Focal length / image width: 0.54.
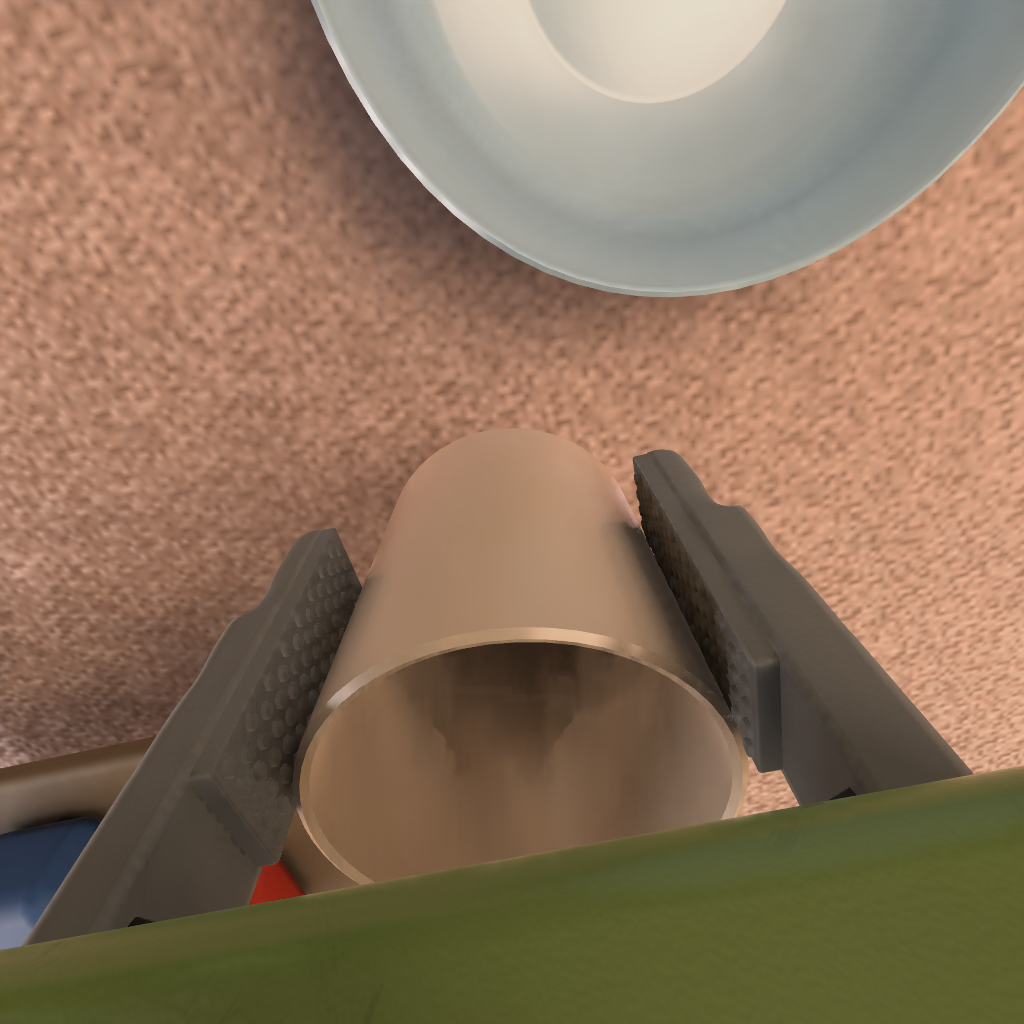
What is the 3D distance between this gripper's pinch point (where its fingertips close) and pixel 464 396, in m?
0.076

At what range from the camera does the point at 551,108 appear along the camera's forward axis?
6.27 inches

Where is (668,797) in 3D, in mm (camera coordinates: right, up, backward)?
(32, -58, -116)

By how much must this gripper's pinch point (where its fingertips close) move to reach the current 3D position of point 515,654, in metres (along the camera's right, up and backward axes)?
(0.006, -0.042, -0.031)

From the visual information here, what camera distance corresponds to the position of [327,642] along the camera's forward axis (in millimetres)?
119

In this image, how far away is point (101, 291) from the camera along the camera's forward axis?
0.187 meters

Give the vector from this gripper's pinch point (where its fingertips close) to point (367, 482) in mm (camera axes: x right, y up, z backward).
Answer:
(-51, 13, -76)

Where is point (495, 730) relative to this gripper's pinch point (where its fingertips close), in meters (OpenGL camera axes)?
(0.001, -0.056, -0.005)

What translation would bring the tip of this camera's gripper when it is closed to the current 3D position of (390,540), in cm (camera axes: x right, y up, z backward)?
(-2.1, -0.4, 2.2)

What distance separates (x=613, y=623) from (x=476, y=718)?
0.085 metres

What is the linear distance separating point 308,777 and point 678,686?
0.075 m

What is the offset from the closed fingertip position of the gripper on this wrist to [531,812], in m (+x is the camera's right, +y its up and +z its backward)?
(0.010, -0.068, 0.014)

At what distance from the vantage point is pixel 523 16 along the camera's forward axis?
0.152 meters

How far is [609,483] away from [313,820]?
0.097 m

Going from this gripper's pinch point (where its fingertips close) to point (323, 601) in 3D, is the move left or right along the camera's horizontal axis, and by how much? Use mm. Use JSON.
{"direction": "left", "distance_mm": 36}

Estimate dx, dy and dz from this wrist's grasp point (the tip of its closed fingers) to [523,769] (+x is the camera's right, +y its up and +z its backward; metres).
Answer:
(0.008, -0.062, 0.004)

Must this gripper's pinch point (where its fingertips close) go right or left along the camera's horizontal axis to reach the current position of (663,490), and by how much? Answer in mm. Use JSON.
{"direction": "right", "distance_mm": 36}

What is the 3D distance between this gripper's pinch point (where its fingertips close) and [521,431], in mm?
26

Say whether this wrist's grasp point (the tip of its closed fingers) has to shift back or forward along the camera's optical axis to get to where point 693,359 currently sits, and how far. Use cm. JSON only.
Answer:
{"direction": "forward", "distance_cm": 5.8}

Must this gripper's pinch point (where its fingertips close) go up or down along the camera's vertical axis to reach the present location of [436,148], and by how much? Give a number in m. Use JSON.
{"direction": "up", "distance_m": 0.092}
